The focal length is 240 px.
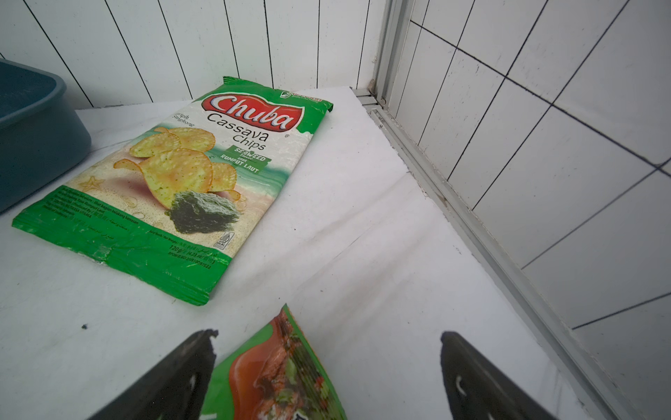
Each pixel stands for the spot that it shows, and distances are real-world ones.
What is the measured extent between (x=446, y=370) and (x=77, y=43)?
0.498 meters

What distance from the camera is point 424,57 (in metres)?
0.348

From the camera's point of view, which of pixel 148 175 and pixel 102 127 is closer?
pixel 148 175

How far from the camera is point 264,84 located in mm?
390

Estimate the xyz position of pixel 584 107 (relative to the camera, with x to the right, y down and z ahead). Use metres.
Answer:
(0.210, -0.078, 0.192)

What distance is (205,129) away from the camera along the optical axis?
278 millimetres

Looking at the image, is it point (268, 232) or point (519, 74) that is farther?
point (519, 74)

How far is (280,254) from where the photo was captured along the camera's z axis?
19.7cm

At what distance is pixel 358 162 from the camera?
28.1cm

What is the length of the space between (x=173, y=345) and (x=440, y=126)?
0.385m

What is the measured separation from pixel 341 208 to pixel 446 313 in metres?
0.120

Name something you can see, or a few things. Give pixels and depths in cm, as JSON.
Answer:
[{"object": "green Chuba chip bag", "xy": [182, 182], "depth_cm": 22.2}, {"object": "small green snack bag", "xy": [275, 375], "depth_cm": 12.9}]

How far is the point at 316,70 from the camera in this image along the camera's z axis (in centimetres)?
39.8

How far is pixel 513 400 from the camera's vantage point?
0.061m

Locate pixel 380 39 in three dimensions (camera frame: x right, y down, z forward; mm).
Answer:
(88, -272, 403)

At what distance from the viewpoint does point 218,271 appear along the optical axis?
0.578 feet

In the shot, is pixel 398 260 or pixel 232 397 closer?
pixel 232 397

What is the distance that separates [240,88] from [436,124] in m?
0.294
